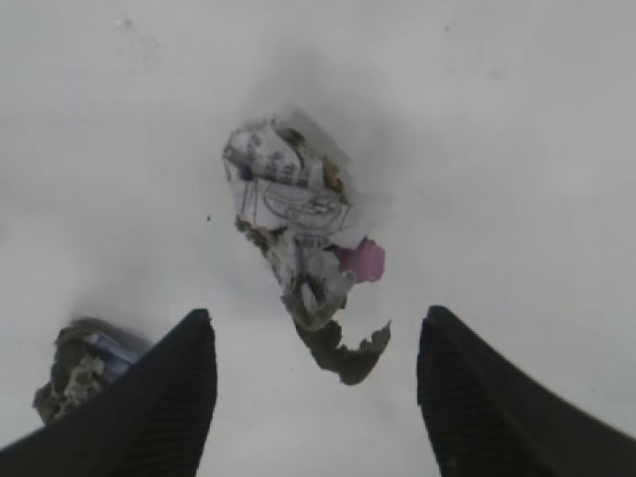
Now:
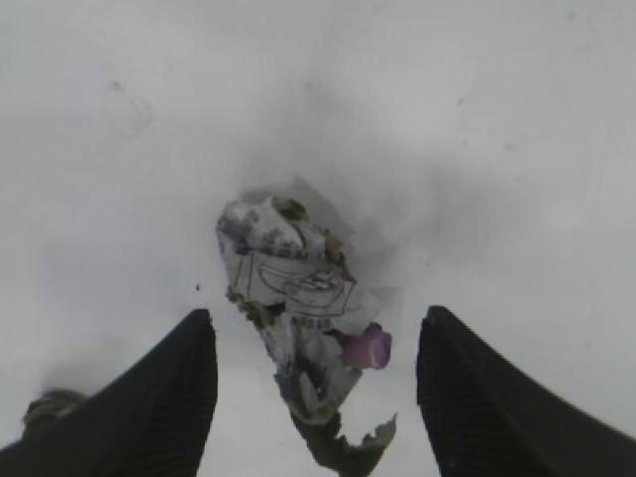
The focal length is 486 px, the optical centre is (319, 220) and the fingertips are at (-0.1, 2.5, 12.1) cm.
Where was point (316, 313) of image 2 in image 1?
[316, 234]
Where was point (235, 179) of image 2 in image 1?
[238, 109]
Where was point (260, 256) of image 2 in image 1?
[264, 183]
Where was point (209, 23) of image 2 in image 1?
out of view
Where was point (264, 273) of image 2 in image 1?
[268, 199]
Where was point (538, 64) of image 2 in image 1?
out of view
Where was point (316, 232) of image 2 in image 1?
[314, 157]
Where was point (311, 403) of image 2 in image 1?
[312, 309]
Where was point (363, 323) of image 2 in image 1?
[358, 237]
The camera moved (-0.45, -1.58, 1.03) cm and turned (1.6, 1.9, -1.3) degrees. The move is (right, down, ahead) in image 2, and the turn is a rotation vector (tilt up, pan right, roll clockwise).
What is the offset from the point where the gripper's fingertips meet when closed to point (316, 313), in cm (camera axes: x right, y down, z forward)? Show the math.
Same point in image 1: (316, 234)
Lens distortion: small
Corrected for the turn = (316, 234) rotated by (-1.6, -1.9, 1.3) degrees = (299, 247)
Shift in y = 247 - 313 = -66 px
Pixels from centre = 247 - 220 = 27 px
Depth = (focal length * move down - pixels from centre * move ahead) / shift = (486 * (-1.58) - 27 * 1.03) / (-66) = (-767.88 - 27.81) / (-66) = -795.69 / (-66) = 12.1 cm
Right of the camera = (x - centre x) * depth / focal length = (316 - 319) * 12.1 / 486 = -0.1 cm
Down from the camera = (y - centre y) * depth / focal length = (313 - 220) * 12.1 / 486 = 2.3 cm
From the fingertips = (right, down, depth) - fingertips = (-0.1, 2.3, 12.1) - (-0.1, 2.5, 12.1) = (0.0, -0.2, 0.0) cm
Would closing now pinch that exact spot? yes
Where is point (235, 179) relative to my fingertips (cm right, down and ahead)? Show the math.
Same point in image 1: (238, 109)
Lens distortion: small
Corrected for the turn = (238, 109) rotated by (-1.6, -1.9, 1.3) degrees = (224, 121)
Shift in y = 121 - 179 = -58 px
Pixels from centre = 121 - 220 = -99 px
Depth = (focal length * move down - pixels from centre * move ahead) / shift = (486 * (-1.58) - (-99) * 1.03) / (-58) = (-767.88 - (-101.97)) / (-58) = -665.91 / (-58) = 11.5 cm
Right of the camera = (x - centre x) * depth / focal length = (235 - 319) * 11.5 / 486 = -2.0 cm
Down from the camera = (y - centre y) * depth / focal length = (179 - 220) * 11.5 / 486 = -1.0 cm
From the fingertips = (right, down, depth) - fingertips = (-2.0, -1.0, 11.5) - (-0.1, 2.5, 12.1) = (-1.9, -3.5, -0.6) cm
Would closing now pinch that exact spot? no
